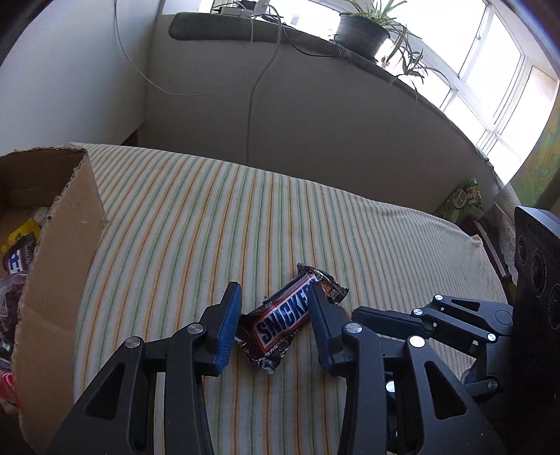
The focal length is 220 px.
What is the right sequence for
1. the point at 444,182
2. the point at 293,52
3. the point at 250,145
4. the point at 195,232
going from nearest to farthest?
the point at 195,232 → the point at 293,52 → the point at 250,145 → the point at 444,182

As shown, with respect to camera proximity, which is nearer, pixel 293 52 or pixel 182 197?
pixel 182 197

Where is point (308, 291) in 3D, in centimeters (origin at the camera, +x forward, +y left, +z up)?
(11.5, -1.8, -3.2)

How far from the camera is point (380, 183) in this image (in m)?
0.651

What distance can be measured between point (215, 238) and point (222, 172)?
8.1 centimetres

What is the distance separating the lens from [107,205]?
0.140m

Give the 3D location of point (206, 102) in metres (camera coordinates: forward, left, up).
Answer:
(0.442, 0.170, 0.320)

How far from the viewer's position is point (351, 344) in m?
0.072

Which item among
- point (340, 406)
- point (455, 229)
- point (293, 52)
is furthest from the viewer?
point (293, 52)

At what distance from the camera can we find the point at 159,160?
7.40 inches

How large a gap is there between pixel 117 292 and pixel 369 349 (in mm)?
141

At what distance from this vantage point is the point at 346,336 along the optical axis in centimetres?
7.4

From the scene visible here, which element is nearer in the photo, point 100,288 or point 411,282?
point 100,288

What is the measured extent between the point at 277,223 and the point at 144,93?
0.535 meters

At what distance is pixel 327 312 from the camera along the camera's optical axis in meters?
0.091

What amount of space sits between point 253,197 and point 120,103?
41.9 centimetres

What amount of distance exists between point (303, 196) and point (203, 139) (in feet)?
1.413

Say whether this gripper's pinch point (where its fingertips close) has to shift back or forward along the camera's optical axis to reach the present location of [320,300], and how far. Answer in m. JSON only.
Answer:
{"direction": "back", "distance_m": 0.030}

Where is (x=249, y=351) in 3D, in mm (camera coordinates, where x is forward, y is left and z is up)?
(104, 14, -65)

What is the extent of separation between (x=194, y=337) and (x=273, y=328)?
0.175ft

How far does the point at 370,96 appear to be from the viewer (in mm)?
434

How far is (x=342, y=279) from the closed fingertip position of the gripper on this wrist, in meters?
0.066

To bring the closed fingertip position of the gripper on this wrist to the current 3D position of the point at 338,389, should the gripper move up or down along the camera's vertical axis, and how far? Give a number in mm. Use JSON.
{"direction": "down", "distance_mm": 68}

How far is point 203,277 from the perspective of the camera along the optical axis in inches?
5.27

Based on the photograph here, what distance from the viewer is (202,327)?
0.254 feet

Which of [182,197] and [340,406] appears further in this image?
[182,197]

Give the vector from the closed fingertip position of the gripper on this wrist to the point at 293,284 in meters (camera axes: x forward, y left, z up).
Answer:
(0.004, -0.012, 0.001)
